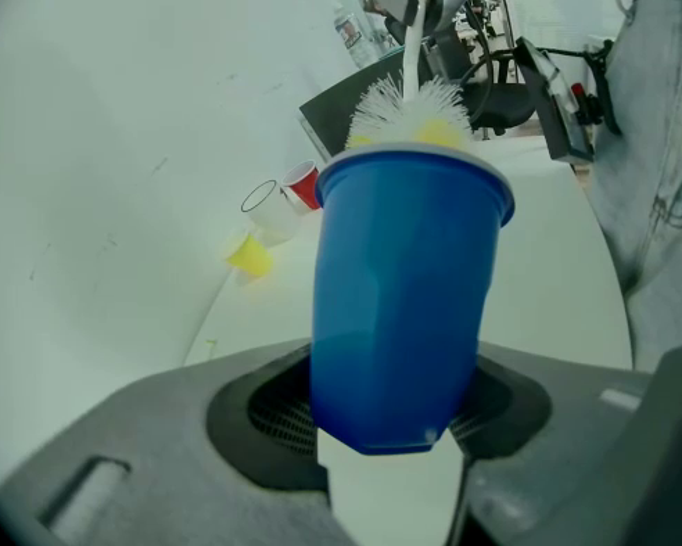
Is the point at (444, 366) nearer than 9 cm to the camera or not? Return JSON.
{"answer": true}
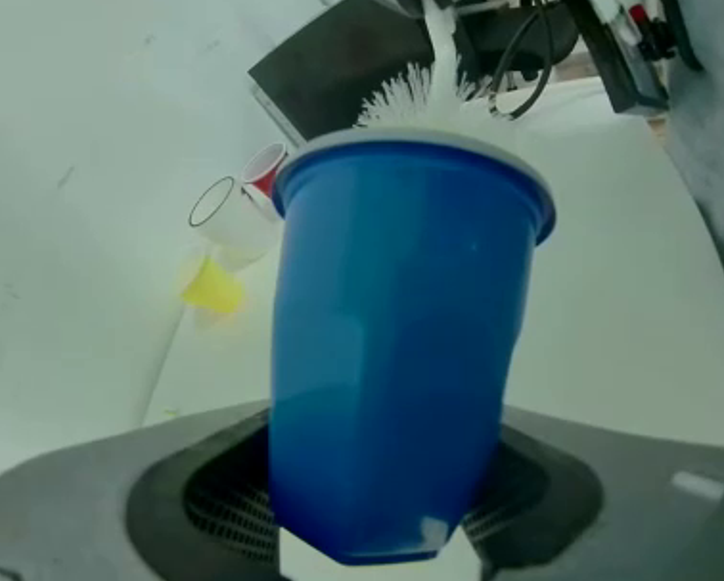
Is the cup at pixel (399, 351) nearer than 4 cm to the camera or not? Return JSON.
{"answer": false}
